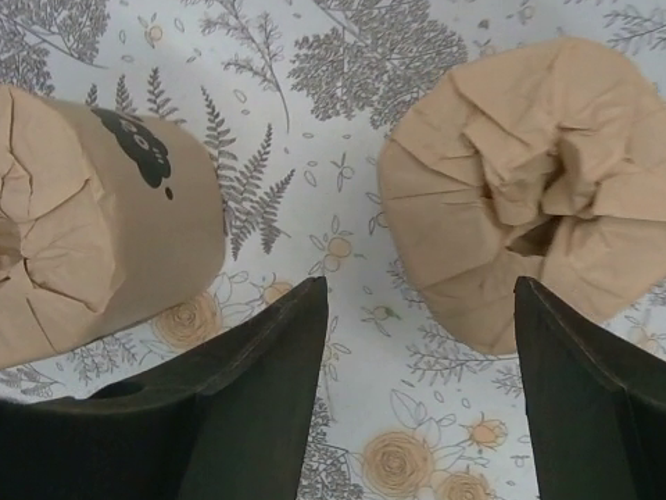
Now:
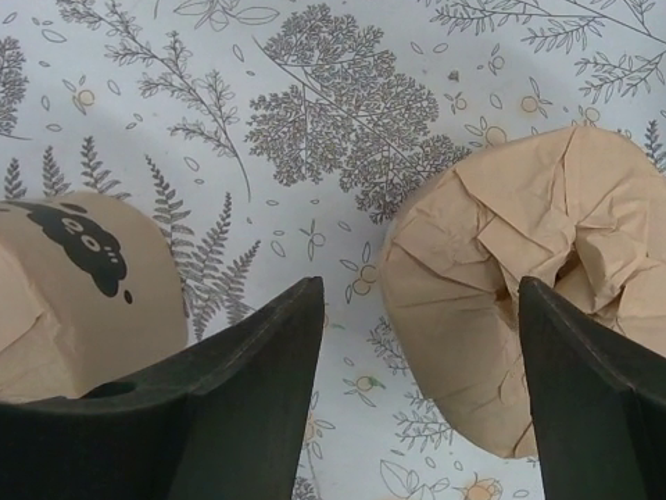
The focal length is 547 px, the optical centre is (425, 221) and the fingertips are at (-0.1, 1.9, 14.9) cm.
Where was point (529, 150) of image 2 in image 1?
[521, 58]
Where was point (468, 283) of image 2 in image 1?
[455, 177]
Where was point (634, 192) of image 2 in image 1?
[619, 99]
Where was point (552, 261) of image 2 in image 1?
[532, 156]
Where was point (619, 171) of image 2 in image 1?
[607, 80]
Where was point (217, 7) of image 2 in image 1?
out of view
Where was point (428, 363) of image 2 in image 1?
[418, 257]
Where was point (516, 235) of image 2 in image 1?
[499, 130]
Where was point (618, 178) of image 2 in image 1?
[605, 87]
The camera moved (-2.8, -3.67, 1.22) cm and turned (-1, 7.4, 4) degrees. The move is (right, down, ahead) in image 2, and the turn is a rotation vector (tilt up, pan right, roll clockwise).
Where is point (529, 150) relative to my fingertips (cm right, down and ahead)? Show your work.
Match in image 1: (521, 58)
Lens distortion: small
Without the rotation = (521, 58) rotated by (1, -7.4, -4) degrees = (438, 46)
Parallax in y = 46 - 150 = -104 px
Pixels from centre = 46 - 221 = -175 px
Depth = (focal length * move down - pixels from centre * move ahead) / parallax = (547 * (-3.67) - (-175) * 1.22) / (-104) = (-2007.49 - (-213.5)) / (-104) = -1793.99 / (-104) = 17.2 cm
Right of the camera = (x - centre x) * depth / focal length = (529 - 425) * 17.2 / 547 = 3.3 cm
Down from the camera = (y - centre y) * depth / focal length = (150 - 221) * 17.2 / 547 = -2.2 cm
From the fingertips = (right, down, depth) - fingertips = (3.3, -2.2, 17.2) - (-0.1, 1.9, 14.9) = (3.4, -4.1, 2.3) cm
Between the fingers? no
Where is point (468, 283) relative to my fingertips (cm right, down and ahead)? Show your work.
Match in image 1: (455, 177)
Lens distortion: small
Without the rotation = (455, 177) rotated by (1, -7.4, -4) degrees = (381, 168)
Parallax in y = 168 - 283 = -115 px
Pixels from centre = 168 - 221 = -53 px
Depth = (focal length * move down - pixels from centre * move ahead) / parallax = (547 * (-3.67) - (-53) * 1.22) / (-115) = (-2007.49 - (-64.66)) / (-115) = -1942.83 / (-115) = 16.9 cm
Right of the camera = (x - centre x) * depth / focal length = (468 - 425) * 16.9 / 547 = 1.3 cm
Down from the camera = (y - centre y) * depth / focal length = (283 - 221) * 16.9 / 547 = 1.9 cm
From the fingertips = (right, down, depth) - fingertips = (1.3, 1.9, 16.9) - (-0.1, 1.9, 14.9) = (1.4, 0.0, 2.0) cm
Between the fingers? maybe
